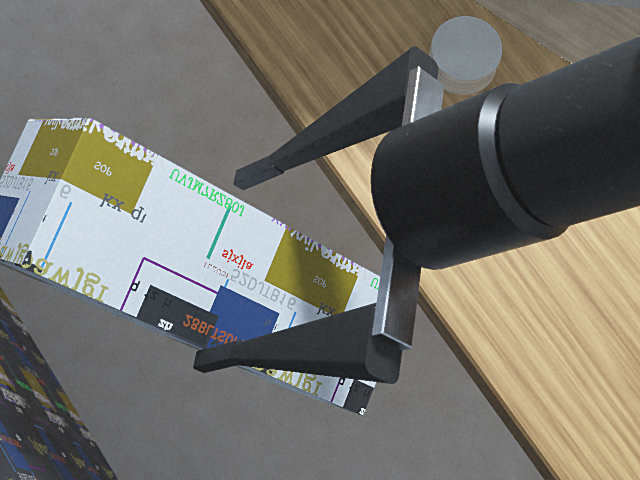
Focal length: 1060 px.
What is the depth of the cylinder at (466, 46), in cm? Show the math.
True size ≈ 4.8 cm
Edge pixels: (451, 92), (476, 18)
Apparent size = √((476 - 451)² + (92 - 18)²) = 78 px
Depth = focal length × true size / apparent size = 1060 × 4.8 / 78 = 65.2 cm
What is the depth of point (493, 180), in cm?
35.5
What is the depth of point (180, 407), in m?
1.36
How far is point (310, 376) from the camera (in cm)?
51.2
